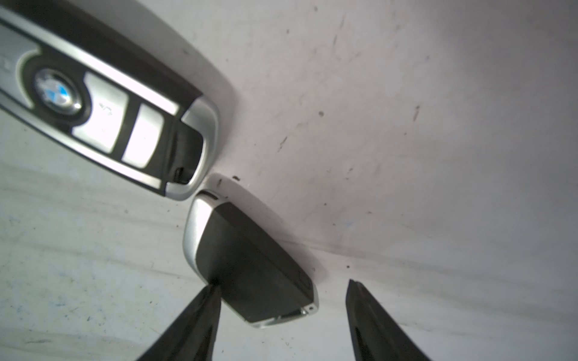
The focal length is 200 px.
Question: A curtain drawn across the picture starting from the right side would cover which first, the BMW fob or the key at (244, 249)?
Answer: the key

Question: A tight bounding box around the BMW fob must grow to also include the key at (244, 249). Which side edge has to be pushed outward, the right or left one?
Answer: right

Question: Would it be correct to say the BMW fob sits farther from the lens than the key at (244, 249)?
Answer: no

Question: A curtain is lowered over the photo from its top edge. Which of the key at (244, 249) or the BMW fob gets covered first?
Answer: the BMW fob

